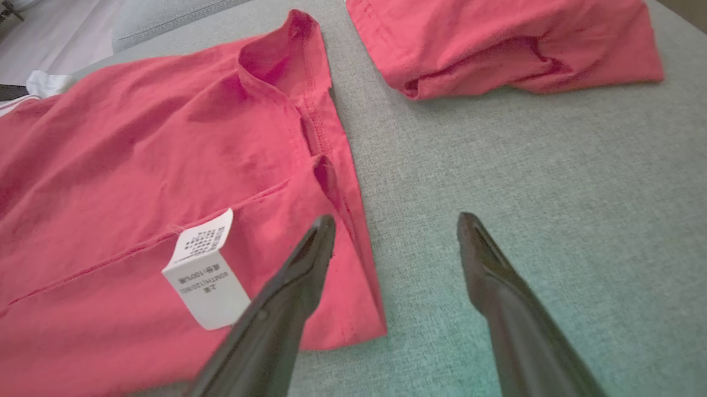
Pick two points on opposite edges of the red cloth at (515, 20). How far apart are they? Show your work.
Actual span ≈ 17.8 cm
Opposite edges: (357, 30), (648, 13)
Span in the image = √((648 - 357)² + (30 - 13)²) = 291 px
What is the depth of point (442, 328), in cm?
12.7
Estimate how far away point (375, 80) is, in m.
0.201
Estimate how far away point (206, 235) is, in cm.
13.6
